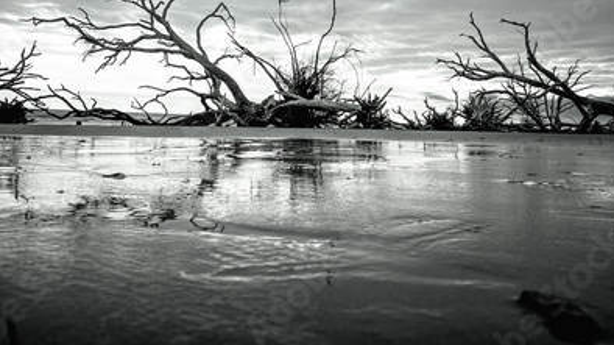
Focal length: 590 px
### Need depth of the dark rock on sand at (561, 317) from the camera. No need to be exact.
Approximately 86cm.

